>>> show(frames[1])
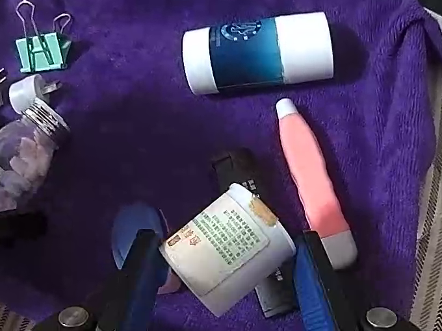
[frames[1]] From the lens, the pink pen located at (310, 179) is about 17.1cm away.
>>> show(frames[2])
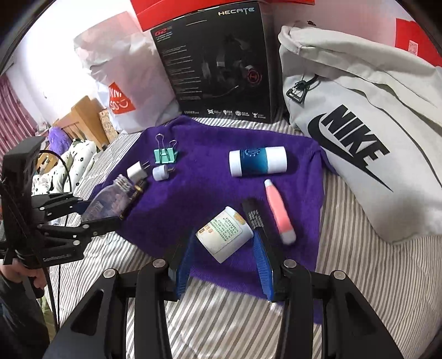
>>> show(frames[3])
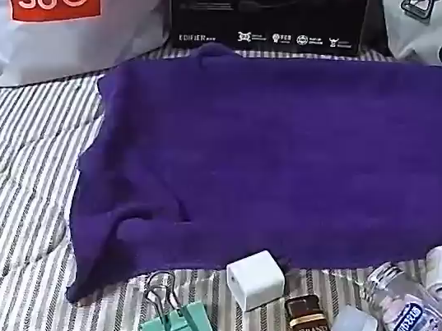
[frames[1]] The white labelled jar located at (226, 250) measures 3.1cm across.
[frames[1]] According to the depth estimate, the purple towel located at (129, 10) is 26.2cm from the camera.
